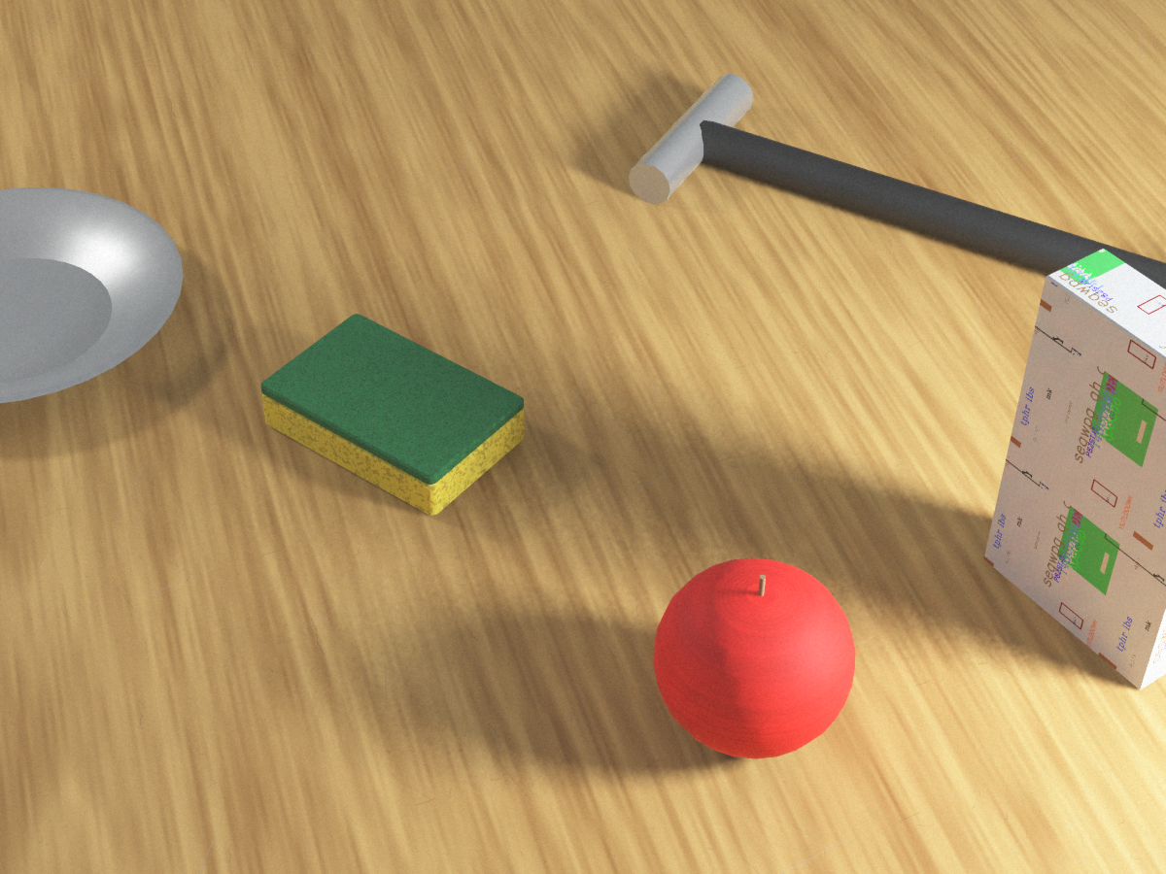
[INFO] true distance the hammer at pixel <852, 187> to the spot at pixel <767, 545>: 10.7 inches
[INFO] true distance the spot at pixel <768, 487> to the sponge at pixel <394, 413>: 7.3 inches
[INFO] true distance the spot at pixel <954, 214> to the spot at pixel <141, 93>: 19.7 inches
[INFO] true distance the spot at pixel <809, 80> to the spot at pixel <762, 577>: 20.7 inches
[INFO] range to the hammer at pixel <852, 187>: 43.1 inches
